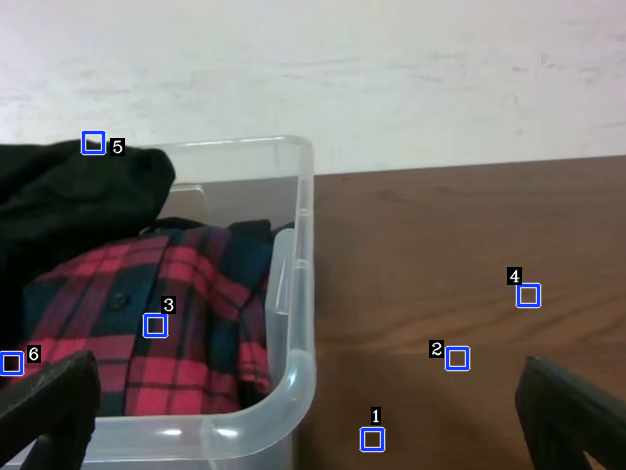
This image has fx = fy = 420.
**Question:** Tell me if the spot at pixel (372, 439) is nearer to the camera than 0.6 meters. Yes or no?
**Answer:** Yes

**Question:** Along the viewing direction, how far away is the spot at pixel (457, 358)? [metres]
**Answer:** 0.313

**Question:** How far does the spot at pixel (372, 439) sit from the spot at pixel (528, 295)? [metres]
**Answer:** 0.195

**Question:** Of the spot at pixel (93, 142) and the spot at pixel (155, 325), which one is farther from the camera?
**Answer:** spot at pixel (93, 142)

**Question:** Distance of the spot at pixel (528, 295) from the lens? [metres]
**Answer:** 0.365

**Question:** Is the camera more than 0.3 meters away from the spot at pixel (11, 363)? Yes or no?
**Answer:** No

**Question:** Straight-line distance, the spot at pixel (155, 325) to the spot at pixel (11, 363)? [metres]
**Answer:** 0.065

